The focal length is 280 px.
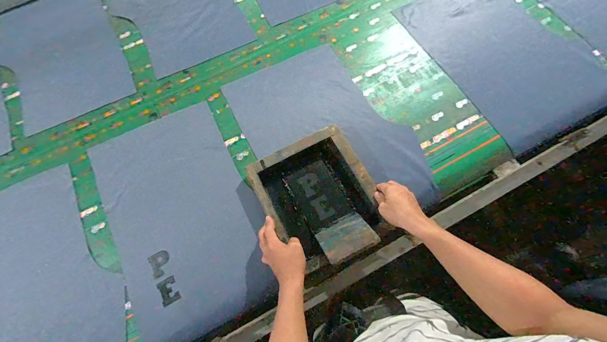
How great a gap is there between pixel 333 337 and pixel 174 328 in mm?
331

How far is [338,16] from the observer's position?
869mm

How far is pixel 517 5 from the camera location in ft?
2.739

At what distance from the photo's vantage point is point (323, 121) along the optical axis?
74.2 cm

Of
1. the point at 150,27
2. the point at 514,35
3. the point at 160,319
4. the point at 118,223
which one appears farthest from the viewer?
the point at 150,27

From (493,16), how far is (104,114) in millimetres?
1174

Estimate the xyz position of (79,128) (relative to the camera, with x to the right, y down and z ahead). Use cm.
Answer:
(-62.6, -11.9, 77.4)

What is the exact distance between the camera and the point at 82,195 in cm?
70.3

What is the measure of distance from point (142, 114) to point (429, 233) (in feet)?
2.567

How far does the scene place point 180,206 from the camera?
0.681 meters

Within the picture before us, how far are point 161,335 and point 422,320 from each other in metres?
0.514

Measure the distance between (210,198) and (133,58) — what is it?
0.536 metres

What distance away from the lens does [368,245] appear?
0.537 m

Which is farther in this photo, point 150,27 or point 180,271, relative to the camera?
point 150,27

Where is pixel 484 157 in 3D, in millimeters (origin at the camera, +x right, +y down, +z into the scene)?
(453, -34, 689)

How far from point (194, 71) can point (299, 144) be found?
422 millimetres

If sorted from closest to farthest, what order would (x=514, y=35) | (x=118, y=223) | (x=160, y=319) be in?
(x=160, y=319) → (x=118, y=223) → (x=514, y=35)

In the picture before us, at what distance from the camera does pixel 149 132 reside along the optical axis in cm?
76.0

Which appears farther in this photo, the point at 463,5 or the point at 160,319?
the point at 463,5

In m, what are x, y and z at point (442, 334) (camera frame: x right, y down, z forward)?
(0.223, 0.261, 0.442)

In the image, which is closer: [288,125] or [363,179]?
[363,179]

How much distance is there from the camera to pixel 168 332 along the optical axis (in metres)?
0.576

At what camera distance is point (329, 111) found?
2.458 feet
